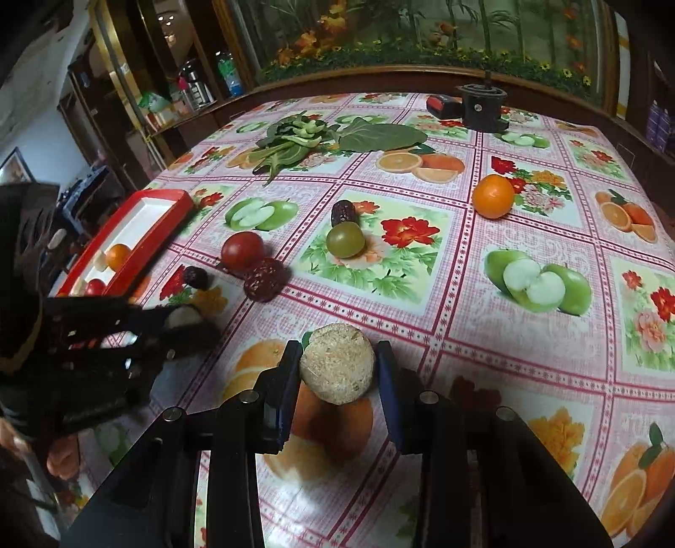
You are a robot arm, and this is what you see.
<question>If the red tomato at (242,250) tows the orange at (493,194) behind it, which way is the pair heading in the image, left or right?</question>
<answer>Left.</answer>
<question>To widen the gap between the orange at (493,194) and the red tomato at (242,250) by nudging only the red tomato at (242,250), which side of the red tomato at (242,250) do you touch, right or left, in the camera's view?</question>
<answer>Right.</answer>
